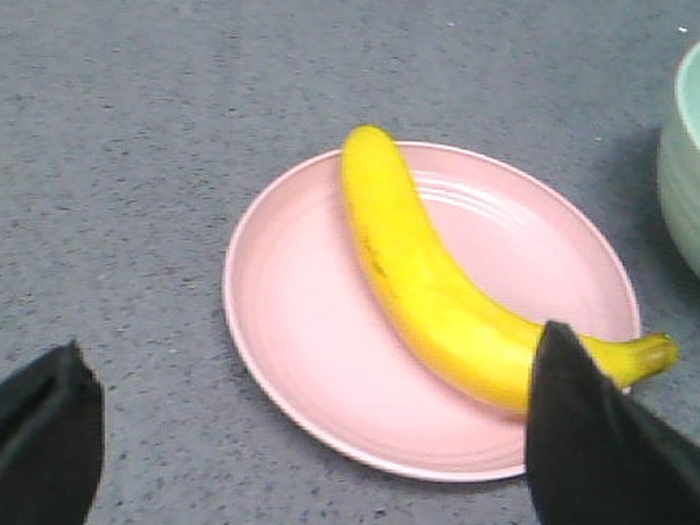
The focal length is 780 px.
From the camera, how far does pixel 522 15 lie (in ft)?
1.915

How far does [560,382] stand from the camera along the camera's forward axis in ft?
0.363

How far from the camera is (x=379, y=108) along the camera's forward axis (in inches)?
19.41

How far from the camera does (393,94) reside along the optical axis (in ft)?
1.650

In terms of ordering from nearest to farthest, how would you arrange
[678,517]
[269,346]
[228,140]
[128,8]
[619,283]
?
[678,517] < [269,346] < [619,283] < [228,140] < [128,8]

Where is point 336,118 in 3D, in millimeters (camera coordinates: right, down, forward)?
(-8, -89, 481)

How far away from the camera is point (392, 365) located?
1.203 feet

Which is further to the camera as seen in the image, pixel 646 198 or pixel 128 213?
pixel 646 198

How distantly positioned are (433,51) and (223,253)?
23.4 centimetres

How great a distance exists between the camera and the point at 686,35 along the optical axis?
1.931ft

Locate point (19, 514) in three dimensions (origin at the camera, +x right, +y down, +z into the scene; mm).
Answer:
(-37, 28, 88)

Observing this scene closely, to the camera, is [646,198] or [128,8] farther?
[128,8]

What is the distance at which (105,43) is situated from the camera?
50.3 cm

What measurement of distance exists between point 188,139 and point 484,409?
0.230 meters

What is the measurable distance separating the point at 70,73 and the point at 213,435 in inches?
10.43

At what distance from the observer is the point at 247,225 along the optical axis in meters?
0.380

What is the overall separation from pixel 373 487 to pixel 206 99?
0.868 feet

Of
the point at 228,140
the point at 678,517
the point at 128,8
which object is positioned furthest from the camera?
the point at 128,8

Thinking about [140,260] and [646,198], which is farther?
[646,198]

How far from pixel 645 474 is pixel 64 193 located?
0.381 m

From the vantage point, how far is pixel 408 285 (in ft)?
1.151

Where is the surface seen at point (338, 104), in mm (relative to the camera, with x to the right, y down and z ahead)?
(-8, -100, 490)

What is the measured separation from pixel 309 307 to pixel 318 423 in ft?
0.246
